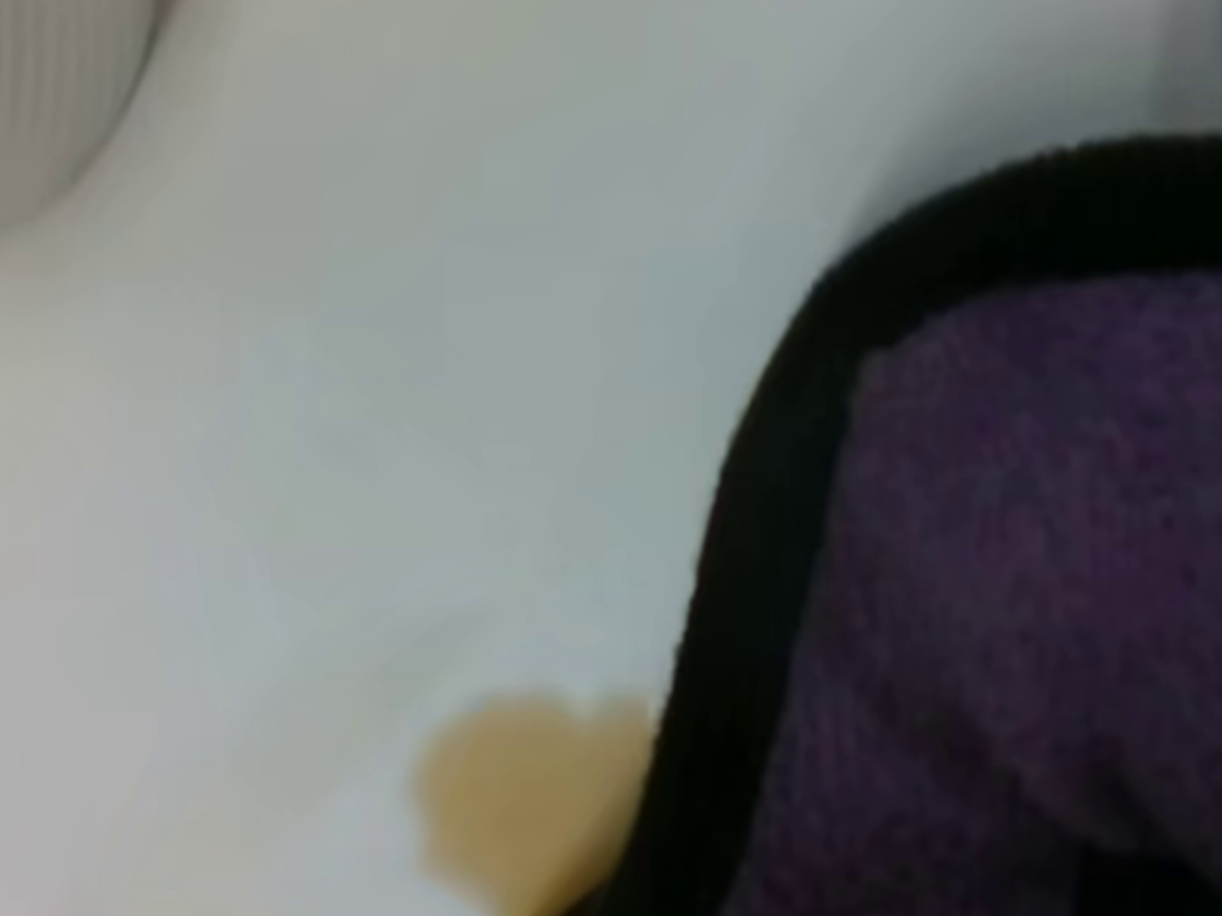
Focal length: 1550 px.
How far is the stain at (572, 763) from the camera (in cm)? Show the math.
Real size: about 2.7 cm
Edge pixels: (437, 877), (647, 702)
Size in the image = sqrt((647 - 437)^2 + (877 - 702)^2) = 273 px
Distance = focal length * real size / size in the image = 1550 * 2.7 / 273 = 15.3 cm
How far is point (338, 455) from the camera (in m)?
0.149
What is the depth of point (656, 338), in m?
0.143
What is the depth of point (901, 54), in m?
0.137
